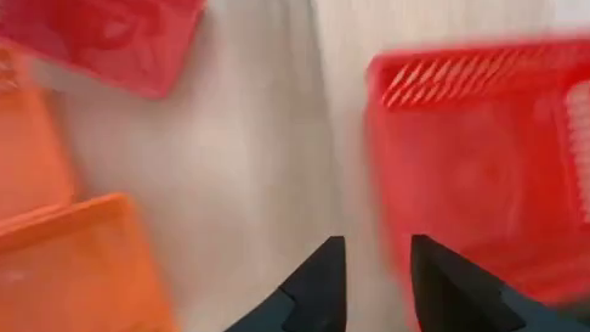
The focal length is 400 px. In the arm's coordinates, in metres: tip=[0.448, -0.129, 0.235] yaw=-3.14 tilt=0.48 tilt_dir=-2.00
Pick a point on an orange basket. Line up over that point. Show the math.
Orange basket: at (12, 173)
Where the gripper would land: (299, 232)
Offset right in the image ≈ -0.201 m
Offset up in the image ≈ 0.041 m
Image right, in the arm's axes = (cos(yaw), sin(yaw)) = (cos(-3.14), sin(-3.14)) = (-1.000, -0.002)
Image up, in the arm's axes = (-sin(yaw), cos(yaw)) = (0.002, -1.000)
Move = offset right × image right + offset up × image up = -0.201 × (-1.000, -0.002) + 0.041 × (0.002, -1.000) = (0.201, -0.041) m
Target = tip + move = (0.448, -0.129) + (0.201, -0.041) = (0.649, -0.170) m
Length of the move = √(0.201² + (-0.041)²) = 0.205 m
Lined up before the move (within 0.02 m)? 0.205 ≥ 0.02, so no
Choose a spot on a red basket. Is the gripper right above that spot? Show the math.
Red basket: at (107, 21)
Where the gripper would land: (299, 232)
Offset right in the image ≈ -0.145 m
Offset up in the image ≈ 0.155 m
Image right, in the arm's axes = (cos(yaw), sin(yaw)) = (cos(-3.14), sin(-3.14)) = (-1.000, -0.002)
Image up, in the arm's axes = (-sin(yaw), cos(yaw)) = (0.002, -1.000)
Move = offset right × image right + offset up × image up = -0.145 × (-1.000, -0.002) + 0.155 × (0.002, -1.000) = (0.145, -0.155) m
Target = tip + move = (0.448, -0.129) + (0.145, -0.155) = (0.593, -0.284) m
Length of the move = √(0.145² + (-0.155)²) = 0.212 m
Lined up (within 0.02 m)? 0.212 ≥ 0.02, so no
